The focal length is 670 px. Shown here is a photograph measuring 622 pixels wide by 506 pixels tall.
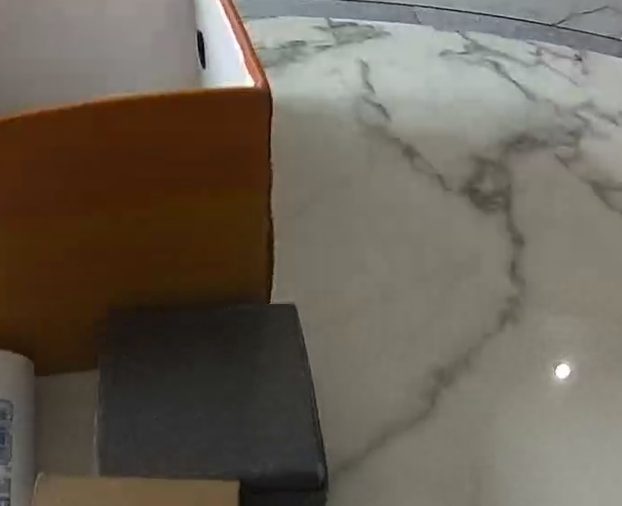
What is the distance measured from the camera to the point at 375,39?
1.597ft

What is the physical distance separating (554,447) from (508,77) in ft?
1.001

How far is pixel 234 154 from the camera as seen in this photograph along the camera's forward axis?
0.661 ft

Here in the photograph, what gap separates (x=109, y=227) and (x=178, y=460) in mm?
77

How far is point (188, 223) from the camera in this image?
8.38 inches

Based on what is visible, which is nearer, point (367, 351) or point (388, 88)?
point (367, 351)

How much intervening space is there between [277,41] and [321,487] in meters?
0.367

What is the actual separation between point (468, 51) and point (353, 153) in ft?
0.608

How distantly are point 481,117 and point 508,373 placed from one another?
0.202 metres

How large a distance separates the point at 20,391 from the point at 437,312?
167 millimetres

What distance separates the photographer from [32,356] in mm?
233

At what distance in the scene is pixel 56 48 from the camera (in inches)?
14.33

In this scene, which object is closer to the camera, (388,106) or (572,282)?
(572,282)

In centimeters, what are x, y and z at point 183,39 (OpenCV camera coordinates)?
(-7.0, -12.8, 37.9)

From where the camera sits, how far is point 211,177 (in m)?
0.205

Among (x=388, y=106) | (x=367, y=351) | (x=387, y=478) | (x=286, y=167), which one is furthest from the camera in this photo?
(x=388, y=106)

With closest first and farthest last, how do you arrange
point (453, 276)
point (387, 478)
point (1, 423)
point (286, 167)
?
point (1, 423)
point (387, 478)
point (453, 276)
point (286, 167)

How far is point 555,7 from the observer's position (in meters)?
1.639

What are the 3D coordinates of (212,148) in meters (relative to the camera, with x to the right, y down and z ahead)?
(-0.029, -0.032, 0.199)

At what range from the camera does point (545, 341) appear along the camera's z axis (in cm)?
27.1

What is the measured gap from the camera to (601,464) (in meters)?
0.228

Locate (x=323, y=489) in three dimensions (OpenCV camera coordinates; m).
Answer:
(0.005, 0.066, 0.182)

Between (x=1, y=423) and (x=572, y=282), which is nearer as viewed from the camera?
(x=1, y=423)
